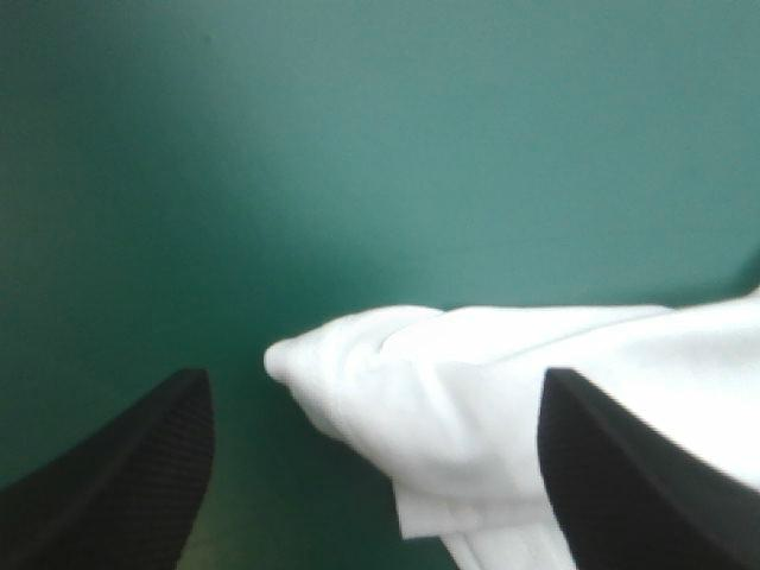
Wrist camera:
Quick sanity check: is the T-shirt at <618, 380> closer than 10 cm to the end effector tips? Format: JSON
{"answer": true}
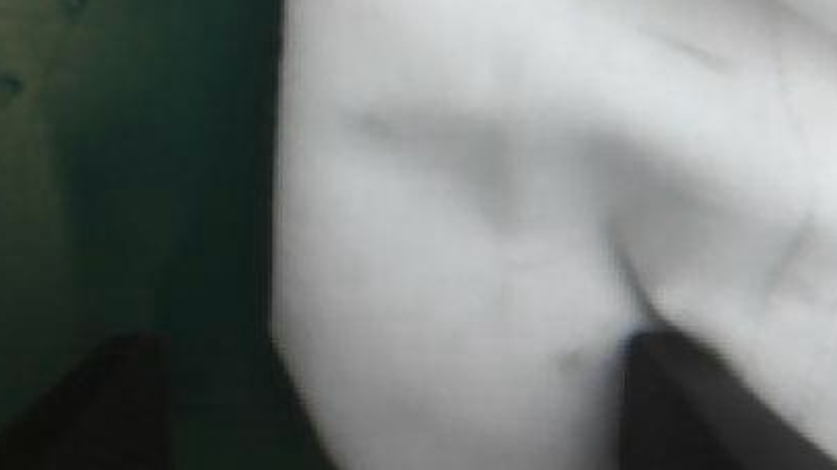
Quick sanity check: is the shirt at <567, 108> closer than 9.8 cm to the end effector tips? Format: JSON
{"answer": true}
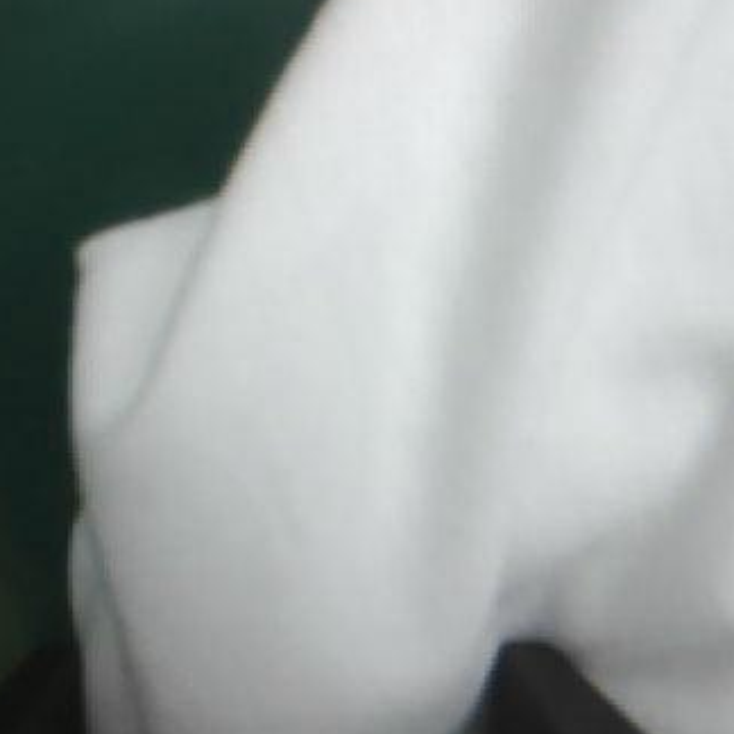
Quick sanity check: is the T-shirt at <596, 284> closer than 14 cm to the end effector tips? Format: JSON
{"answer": true}
